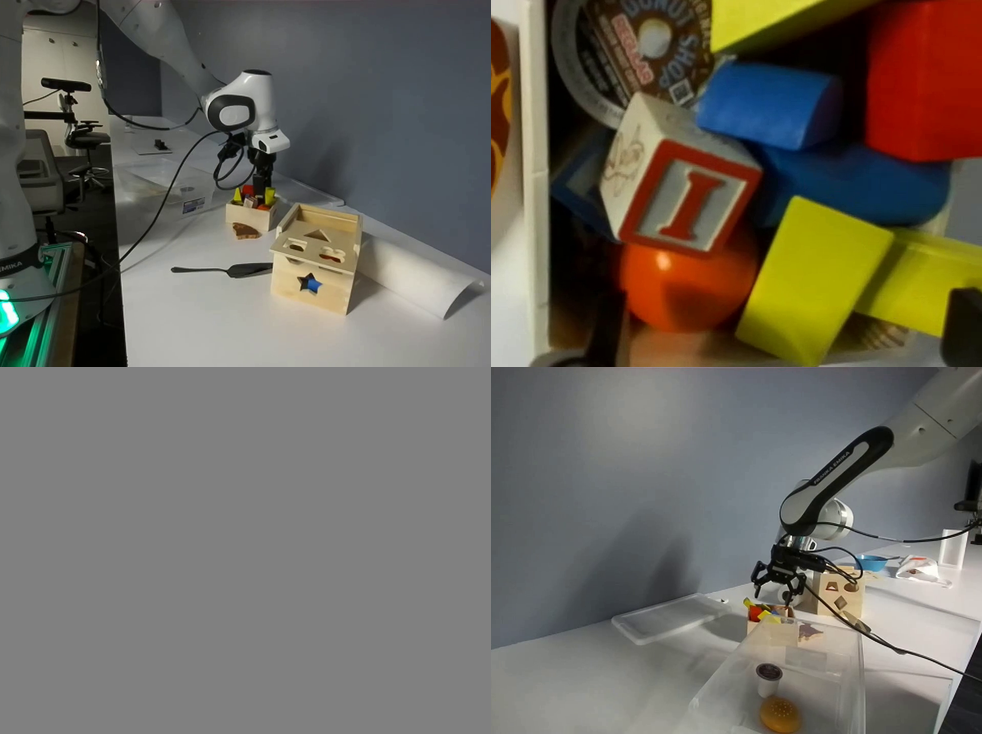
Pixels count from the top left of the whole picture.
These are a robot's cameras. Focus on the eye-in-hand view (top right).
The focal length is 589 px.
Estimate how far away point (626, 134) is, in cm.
15.4
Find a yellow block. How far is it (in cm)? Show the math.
Location: (938, 280)
Edge pixels: (929, 333), (953, 239)
Size in pixels = sqrt((953 - 929)^2 + (333 - 239)^2) = 97 px
Real size ≈ 2.9 cm
Depth = focal length * real size / size in pixels = 589 * 2.9 / 97 = 17.6 cm
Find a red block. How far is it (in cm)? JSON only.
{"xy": [961, 74], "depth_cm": 14.8}
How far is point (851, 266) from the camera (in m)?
0.163
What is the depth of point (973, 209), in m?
0.269
